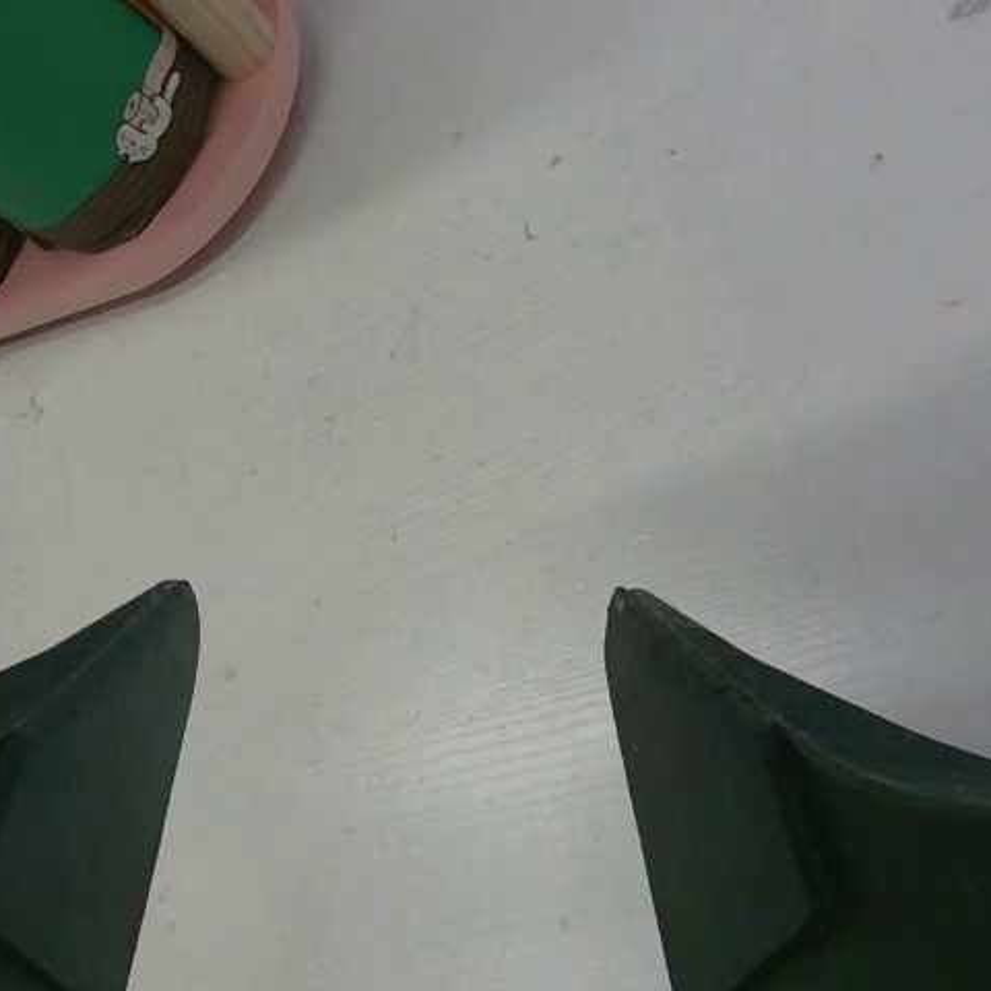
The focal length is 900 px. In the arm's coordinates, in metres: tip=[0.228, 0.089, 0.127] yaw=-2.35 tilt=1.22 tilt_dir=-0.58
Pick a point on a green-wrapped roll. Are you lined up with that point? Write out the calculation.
Green-wrapped roll: pixel (38, 102)
Spot straight below the gripper: (618, 673)
Gap right in the picture ≈ -0.173 m
Gap up in the picture ≈ 0.203 m
Picture right, in the arm's axes = (cos(yaw), sin(yaw)) = (cos(-2.35), sin(-2.35)) = (-0.703, -0.711)
Picture up, in the arm's axes = (-sin(yaw), cos(yaw)) = (0.711, -0.703)
Move = gap right × picture right + gap up × picture up = -0.173 × (-0.703, -0.711) + 0.203 × (0.711, -0.703) = (0.266, -0.020) m
Target = tip + move = (0.228, 0.089) + (0.266, -0.020) = (0.494, 0.069) m
Distance to move = √(0.266² + (-0.020)²) = 0.267 m
Lined up (within 0.02 m)? 0.267 ≥ 0.02, so no
